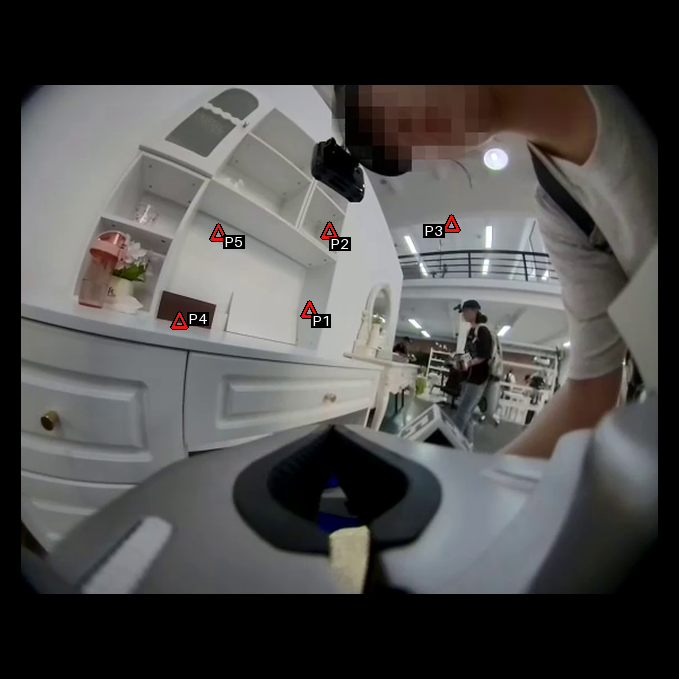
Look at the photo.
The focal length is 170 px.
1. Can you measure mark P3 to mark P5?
~600.4 cm.
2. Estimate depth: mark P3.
~406.7 cm.
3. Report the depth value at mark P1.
~97.6 cm.
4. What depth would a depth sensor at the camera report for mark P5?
~61.0 cm.
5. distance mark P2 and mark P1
~52.7 cm.
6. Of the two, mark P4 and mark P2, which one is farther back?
Mark P2.
